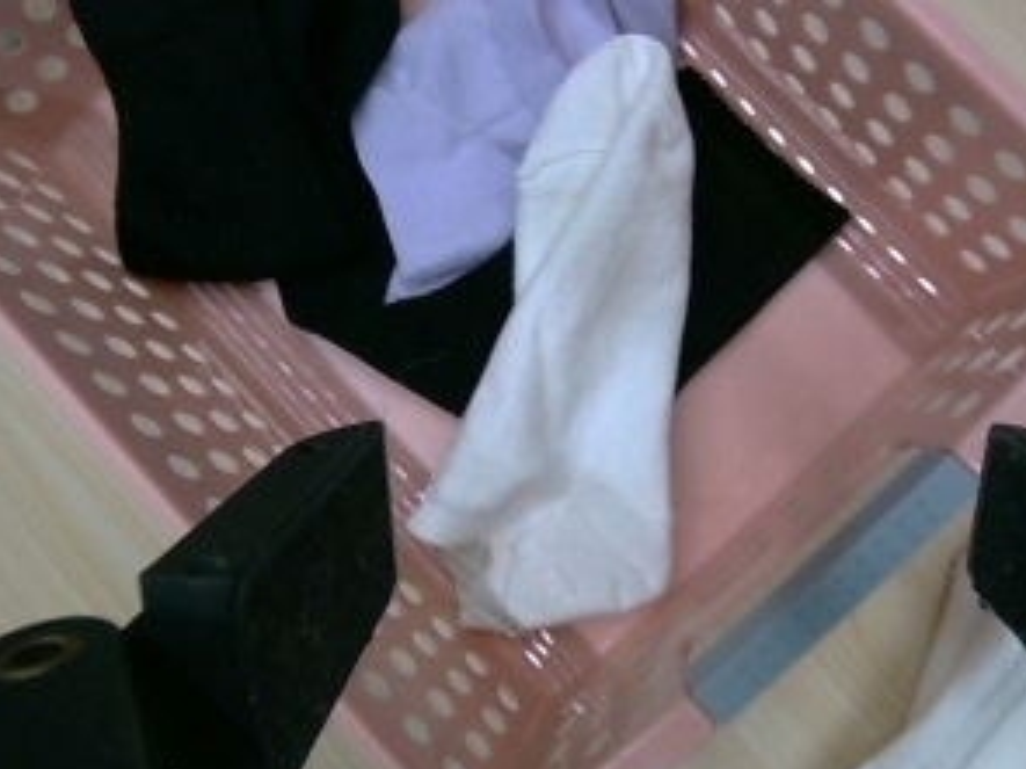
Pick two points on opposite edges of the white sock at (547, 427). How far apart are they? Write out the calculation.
Actual size: about 16.7 cm
Edge pixels: (535, 626), (570, 74)
Size in the image = sqrt((570 - 535)^2 + (626 - 74)^2) = 553 px
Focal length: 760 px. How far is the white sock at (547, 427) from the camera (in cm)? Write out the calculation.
Depth = focal length * actual size / size in the image = 760 * 16.7 / 553 = 23.0 cm
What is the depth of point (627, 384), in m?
0.230
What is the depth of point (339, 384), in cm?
25.9
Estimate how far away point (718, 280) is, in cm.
24.1
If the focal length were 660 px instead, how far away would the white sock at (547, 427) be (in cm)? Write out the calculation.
Depth = focal length * actual size / size in the image = 660 * 16.7 / 553 = 19.9 cm
